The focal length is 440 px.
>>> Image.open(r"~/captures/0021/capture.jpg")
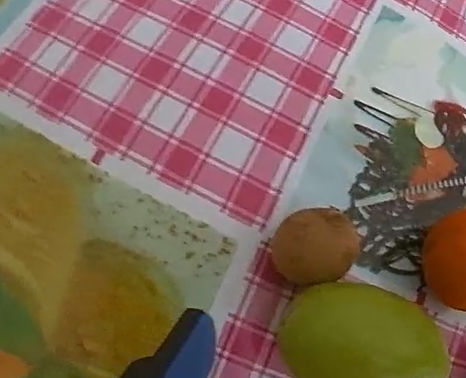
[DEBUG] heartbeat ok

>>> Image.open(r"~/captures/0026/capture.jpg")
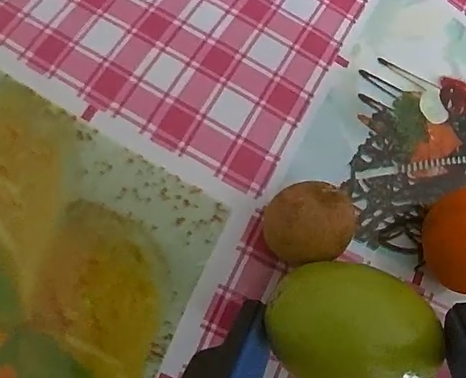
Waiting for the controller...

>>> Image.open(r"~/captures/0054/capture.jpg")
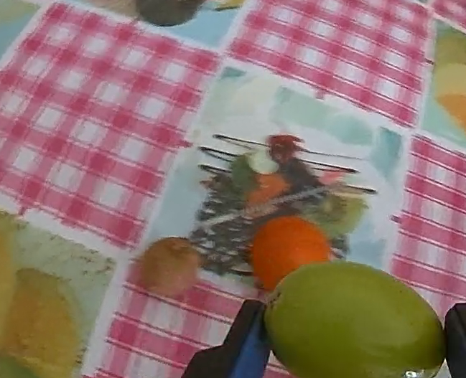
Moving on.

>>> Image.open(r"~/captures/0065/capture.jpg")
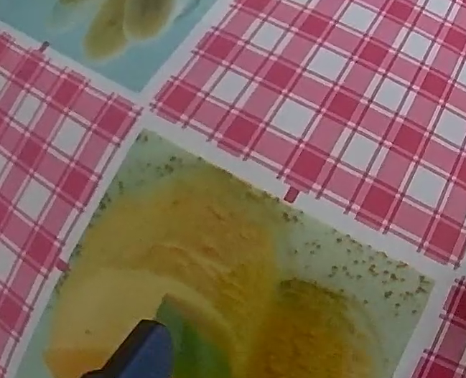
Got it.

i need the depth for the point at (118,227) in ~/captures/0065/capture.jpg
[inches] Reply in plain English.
I'd estimate 5.8 inches.
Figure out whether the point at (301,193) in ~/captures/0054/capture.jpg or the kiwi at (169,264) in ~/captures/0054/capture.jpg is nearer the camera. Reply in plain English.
The kiwi at (169,264) in ~/captures/0054/capture.jpg, it seems.
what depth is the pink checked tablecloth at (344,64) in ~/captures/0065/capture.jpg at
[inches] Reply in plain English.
Estimated at 6.2 inches.
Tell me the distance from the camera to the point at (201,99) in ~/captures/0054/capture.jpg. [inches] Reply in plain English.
9.4 inches, roughly.
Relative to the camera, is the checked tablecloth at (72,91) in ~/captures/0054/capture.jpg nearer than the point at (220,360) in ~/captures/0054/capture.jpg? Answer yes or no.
No
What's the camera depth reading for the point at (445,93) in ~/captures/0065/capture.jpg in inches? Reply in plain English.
That's 5.9 inches.
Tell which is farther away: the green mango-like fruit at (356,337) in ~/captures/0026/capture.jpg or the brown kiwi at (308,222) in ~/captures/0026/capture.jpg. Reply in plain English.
The brown kiwi, I'd say.
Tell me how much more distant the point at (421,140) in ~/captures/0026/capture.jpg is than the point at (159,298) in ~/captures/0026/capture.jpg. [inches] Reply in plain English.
Roughly 1.0 inches.
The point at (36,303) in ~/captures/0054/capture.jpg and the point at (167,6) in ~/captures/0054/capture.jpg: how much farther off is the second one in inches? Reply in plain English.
The point at (167,6) in ~/captures/0054/capture.jpg is farther by 3.0 inches.
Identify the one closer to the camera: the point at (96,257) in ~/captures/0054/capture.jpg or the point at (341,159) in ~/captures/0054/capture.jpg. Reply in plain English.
The point at (96,257) in ~/captures/0054/capture.jpg, it seems.
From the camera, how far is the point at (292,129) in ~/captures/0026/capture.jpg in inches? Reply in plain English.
5.7 inches.
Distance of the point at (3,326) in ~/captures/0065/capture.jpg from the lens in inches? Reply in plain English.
Close to 5.6 inches.
